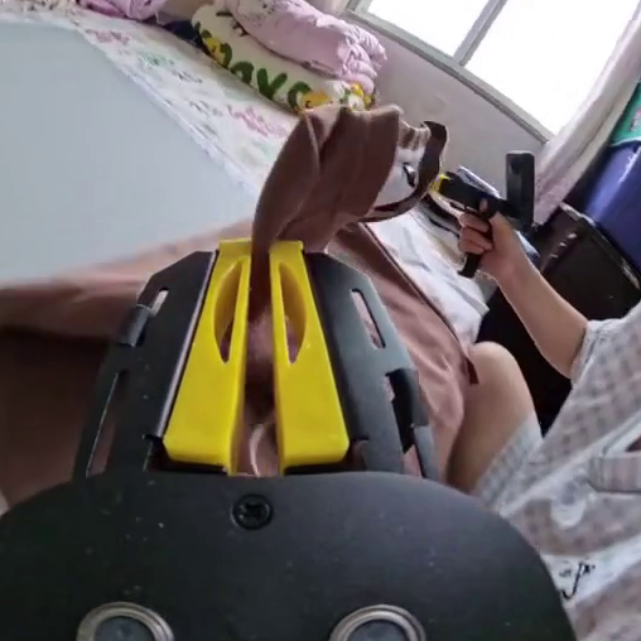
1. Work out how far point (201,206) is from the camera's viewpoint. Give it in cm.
Point (201,206) sits about 51.8cm away.
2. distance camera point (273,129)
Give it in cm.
The camera is 101.9cm from point (273,129).
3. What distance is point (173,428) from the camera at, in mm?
Close to 67mm.
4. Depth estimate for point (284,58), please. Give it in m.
The camera is 1.277m from point (284,58).
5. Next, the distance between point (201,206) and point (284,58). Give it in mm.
About 1232mm, straight-line.
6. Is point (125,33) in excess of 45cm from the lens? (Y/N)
Y.
